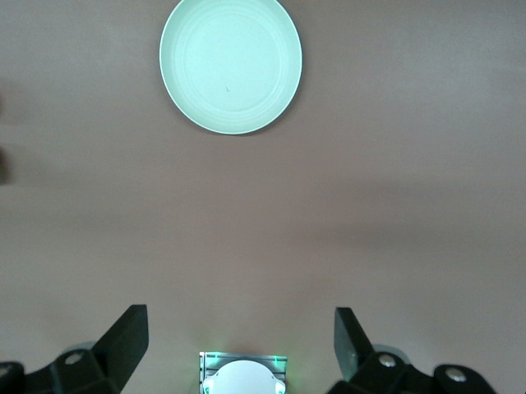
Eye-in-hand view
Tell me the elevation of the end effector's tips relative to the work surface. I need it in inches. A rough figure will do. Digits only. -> 17
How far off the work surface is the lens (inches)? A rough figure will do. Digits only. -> 22
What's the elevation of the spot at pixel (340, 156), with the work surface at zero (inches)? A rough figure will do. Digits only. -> 0
